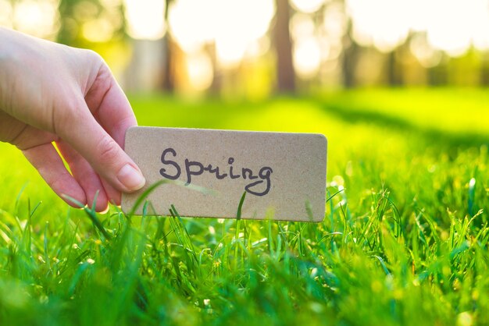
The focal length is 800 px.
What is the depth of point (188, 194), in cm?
46.4
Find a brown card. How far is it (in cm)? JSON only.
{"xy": [230, 172], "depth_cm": 46.4}
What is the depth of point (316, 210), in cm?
46.0
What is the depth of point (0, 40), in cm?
44.3
